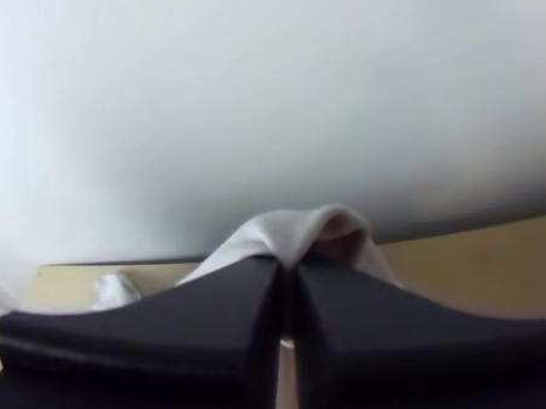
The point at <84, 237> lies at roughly 69.4 centimetres from the camera.
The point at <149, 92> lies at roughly 42.7 centimetres from the camera.
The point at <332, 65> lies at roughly 37.0 centimetres from the camera.
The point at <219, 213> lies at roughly 57.3 centimetres from the camera.
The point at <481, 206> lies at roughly 48.3 centimetres from the camera.
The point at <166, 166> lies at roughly 51.5 centimetres from the camera.
